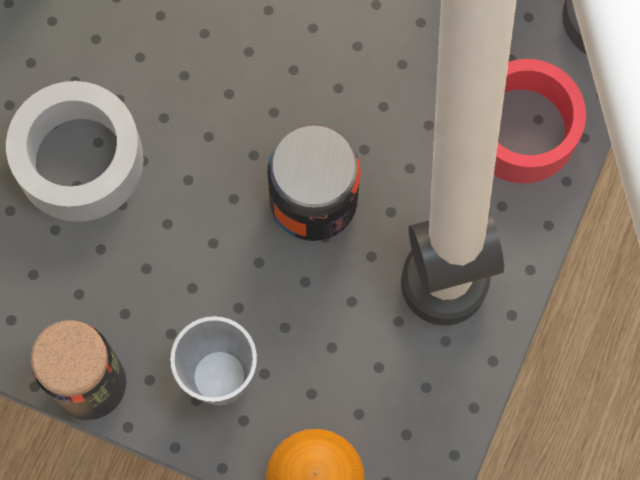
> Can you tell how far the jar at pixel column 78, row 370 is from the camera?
1.22 meters, roughly.
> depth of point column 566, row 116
Depth: 1.39 meters.
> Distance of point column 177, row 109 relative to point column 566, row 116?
Close to 0.34 meters.
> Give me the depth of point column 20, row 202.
The depth is 1.38 meters.
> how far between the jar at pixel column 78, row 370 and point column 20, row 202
Approximately 0.22 meters.
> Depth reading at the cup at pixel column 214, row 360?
1.34 meters, roughly.
